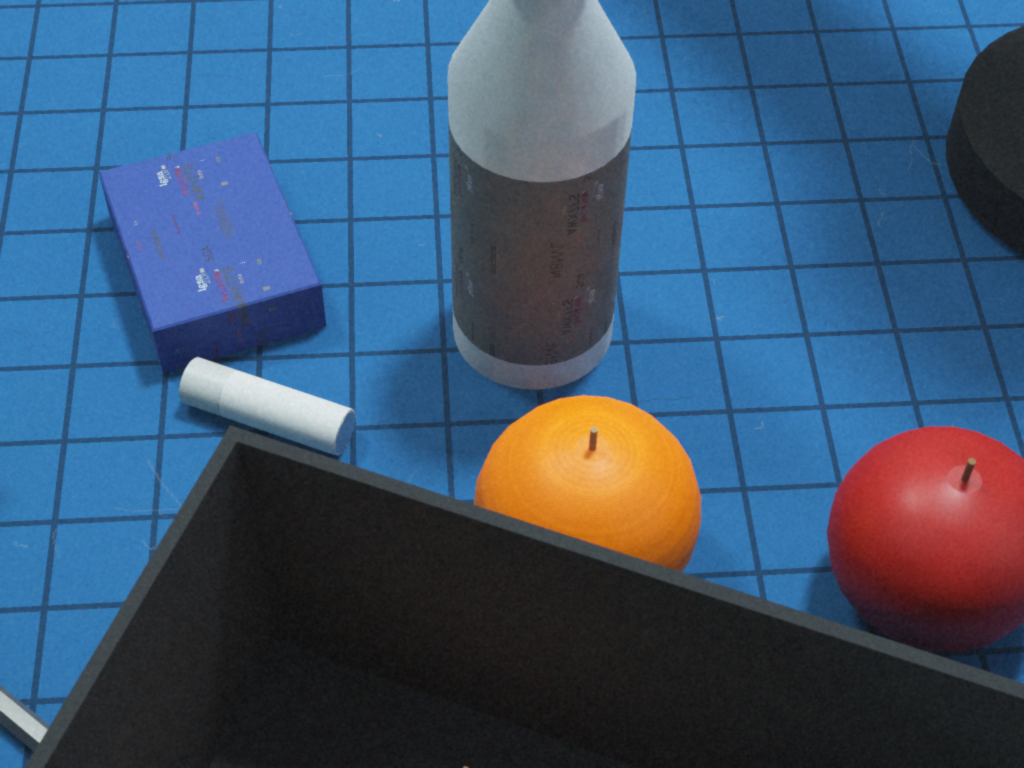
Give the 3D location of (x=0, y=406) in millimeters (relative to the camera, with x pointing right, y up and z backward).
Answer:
(-195, -9, -643)

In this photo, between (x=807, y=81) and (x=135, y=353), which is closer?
(x=135, y=353)

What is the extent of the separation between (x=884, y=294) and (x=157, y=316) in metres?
0.289

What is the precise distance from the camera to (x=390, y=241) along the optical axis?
69.8 centimetres

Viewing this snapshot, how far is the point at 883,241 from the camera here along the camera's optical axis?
2.302ft

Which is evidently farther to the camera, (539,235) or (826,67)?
(826,67)

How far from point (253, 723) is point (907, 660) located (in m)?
0.226

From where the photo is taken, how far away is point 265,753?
55.4 centimetres

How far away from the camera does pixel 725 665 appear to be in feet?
1.584

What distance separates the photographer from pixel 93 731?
0.449 metres

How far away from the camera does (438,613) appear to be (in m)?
0.522

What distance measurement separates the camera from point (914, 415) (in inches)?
25.45

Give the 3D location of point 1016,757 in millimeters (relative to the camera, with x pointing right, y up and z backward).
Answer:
(139, -103, -463)

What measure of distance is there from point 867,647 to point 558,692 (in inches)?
4.69

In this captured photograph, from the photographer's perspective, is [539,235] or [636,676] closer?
[636,676]

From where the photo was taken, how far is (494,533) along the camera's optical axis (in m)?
0.474

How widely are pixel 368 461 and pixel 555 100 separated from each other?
0.164 metres
